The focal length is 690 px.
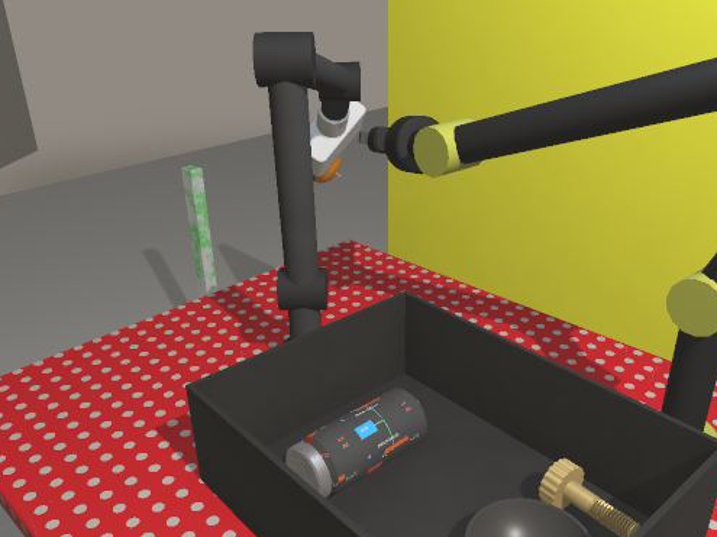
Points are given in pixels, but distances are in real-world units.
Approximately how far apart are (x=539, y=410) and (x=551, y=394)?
0.029 meters

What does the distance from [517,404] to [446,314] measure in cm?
12.9

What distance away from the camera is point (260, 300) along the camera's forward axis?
3.590ft

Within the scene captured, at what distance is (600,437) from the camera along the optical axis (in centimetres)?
67.2

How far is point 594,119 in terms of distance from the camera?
647 millimetres

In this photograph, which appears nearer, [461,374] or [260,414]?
[260,414]

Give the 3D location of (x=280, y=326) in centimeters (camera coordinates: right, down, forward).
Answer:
(-11.5, 8.6, 101.7)

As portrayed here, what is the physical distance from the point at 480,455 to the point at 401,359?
0.588ft

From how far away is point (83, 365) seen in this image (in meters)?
0.933

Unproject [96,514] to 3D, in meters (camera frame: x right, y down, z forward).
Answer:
(-0.260, 0.245, 0.684)

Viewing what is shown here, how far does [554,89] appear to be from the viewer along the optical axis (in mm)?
1044

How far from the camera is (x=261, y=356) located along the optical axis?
72.0cm

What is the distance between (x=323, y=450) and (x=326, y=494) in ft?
0.140

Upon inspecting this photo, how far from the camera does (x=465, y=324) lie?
2.543 feet

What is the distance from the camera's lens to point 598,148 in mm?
1020

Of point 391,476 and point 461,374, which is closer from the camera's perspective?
point 391,476
